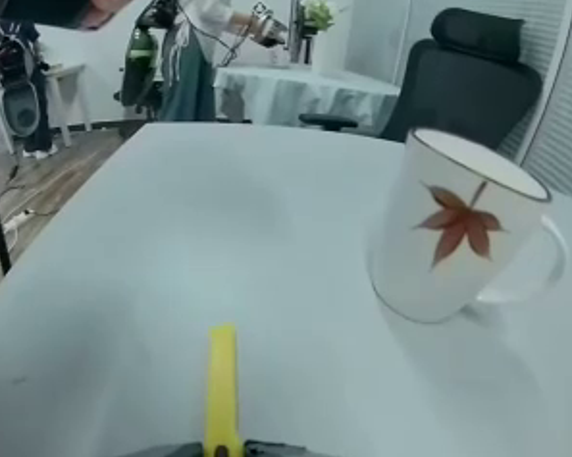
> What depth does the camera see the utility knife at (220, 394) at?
10.6 centimetres
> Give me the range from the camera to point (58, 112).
255.0 centimetres
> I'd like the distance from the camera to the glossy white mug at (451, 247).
13.4 centimetres
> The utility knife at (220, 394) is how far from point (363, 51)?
260.3 centimetres
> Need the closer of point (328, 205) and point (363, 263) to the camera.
Point (363, 263)
